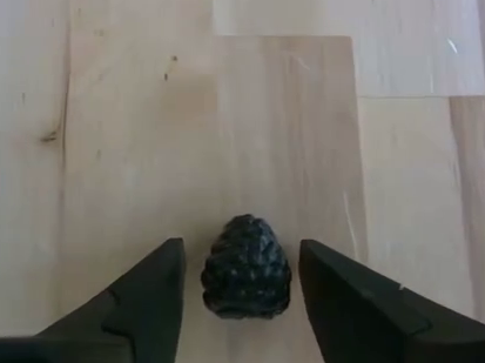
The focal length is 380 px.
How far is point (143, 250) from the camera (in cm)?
11.1
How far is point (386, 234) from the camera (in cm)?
11.5
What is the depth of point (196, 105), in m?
0.115
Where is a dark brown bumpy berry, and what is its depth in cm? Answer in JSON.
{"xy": [246, 269], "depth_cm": 9.6}
